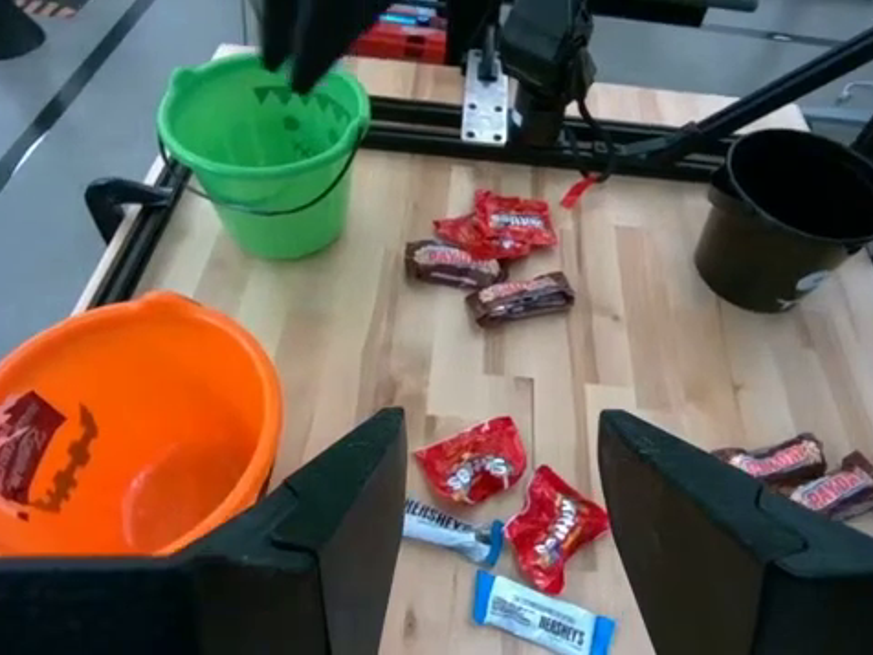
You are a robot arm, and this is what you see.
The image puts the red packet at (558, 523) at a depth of 41 centimeters.
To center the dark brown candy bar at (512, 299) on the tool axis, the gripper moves 4 centimeters right and 10 centimeters down.
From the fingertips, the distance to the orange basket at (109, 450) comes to 38 centimeters.
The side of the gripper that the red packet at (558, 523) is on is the right.
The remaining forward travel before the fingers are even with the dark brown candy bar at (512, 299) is 41 centimeters.
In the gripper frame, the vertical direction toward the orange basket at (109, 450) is down.
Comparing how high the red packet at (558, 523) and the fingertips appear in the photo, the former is lower.
